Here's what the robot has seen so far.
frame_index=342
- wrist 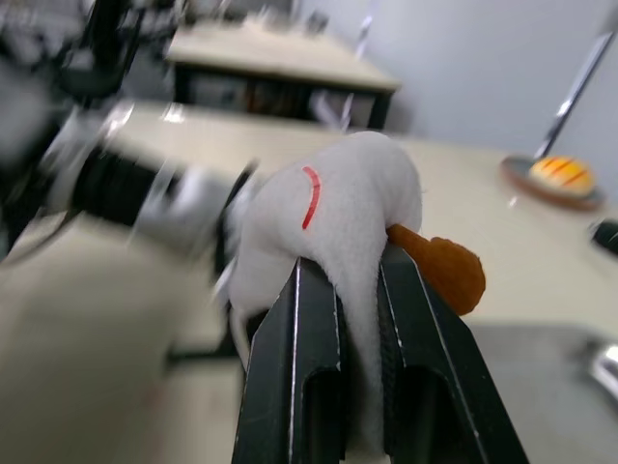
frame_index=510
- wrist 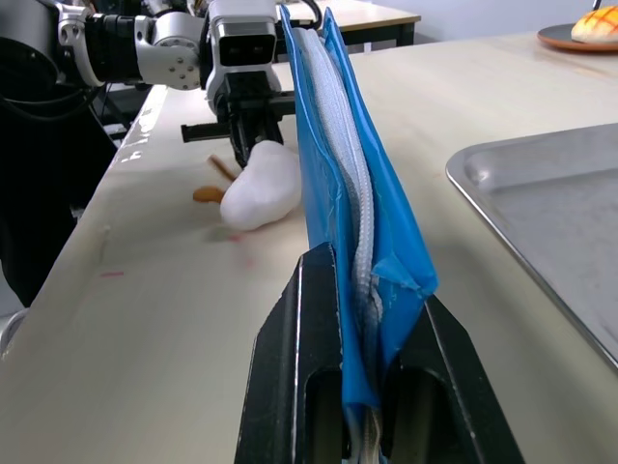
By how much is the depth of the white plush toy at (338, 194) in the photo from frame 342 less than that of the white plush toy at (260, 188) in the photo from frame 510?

15.7 cm

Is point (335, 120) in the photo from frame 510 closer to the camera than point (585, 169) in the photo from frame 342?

yes

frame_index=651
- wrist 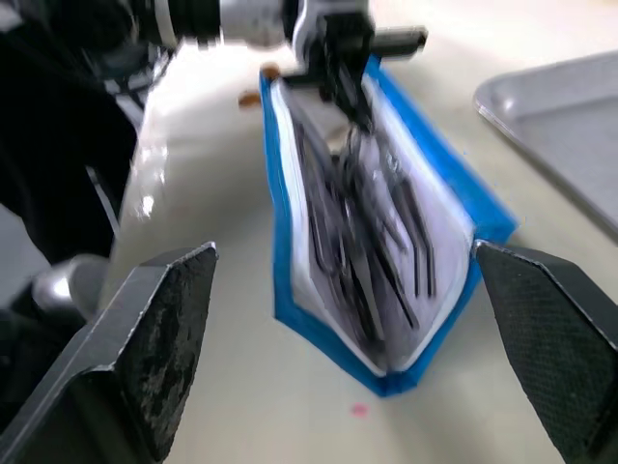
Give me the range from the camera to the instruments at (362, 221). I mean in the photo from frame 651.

20.1 cm

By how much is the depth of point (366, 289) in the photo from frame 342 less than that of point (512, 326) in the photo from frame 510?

11.4 cm

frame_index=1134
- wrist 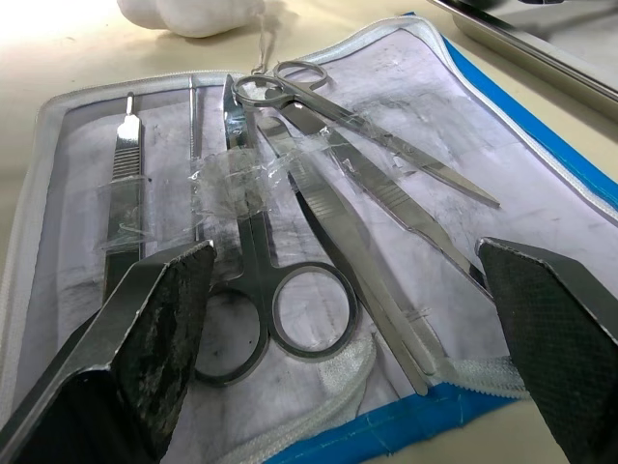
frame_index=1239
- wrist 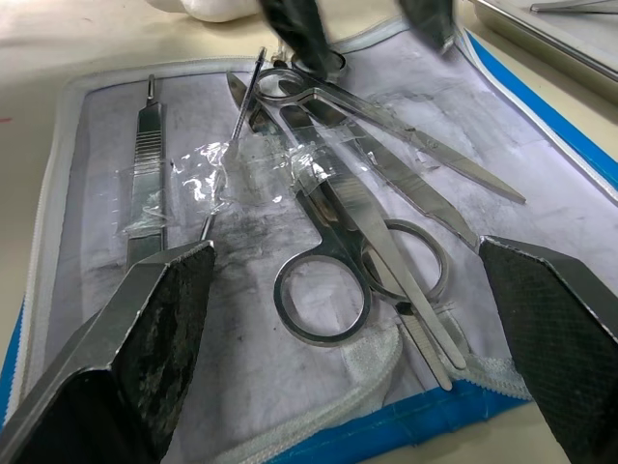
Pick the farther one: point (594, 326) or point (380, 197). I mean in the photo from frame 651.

point (380, 197)

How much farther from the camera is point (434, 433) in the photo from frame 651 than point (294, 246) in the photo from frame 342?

6.1 cm

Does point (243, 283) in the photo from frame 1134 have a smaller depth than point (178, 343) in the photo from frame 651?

no

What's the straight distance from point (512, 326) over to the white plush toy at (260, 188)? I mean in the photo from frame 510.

16.0 cm

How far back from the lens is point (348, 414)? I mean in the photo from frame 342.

6.3 cm

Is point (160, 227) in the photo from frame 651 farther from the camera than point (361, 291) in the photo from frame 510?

yes

